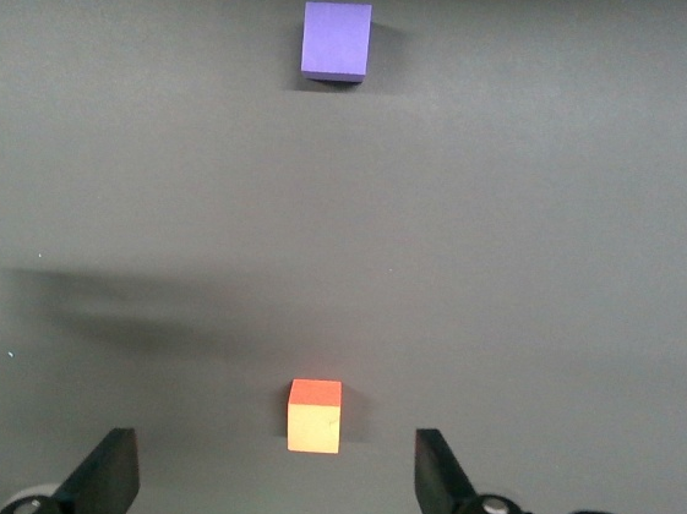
Query: The direction from the orange block at (316, 416) to the purple block at (334, 40) in the image: down or up?
Result: up
Query: Is the orange block at (316, 416) under 10 cm wide? Write 1 for yes and 0 for no.
Result: 1
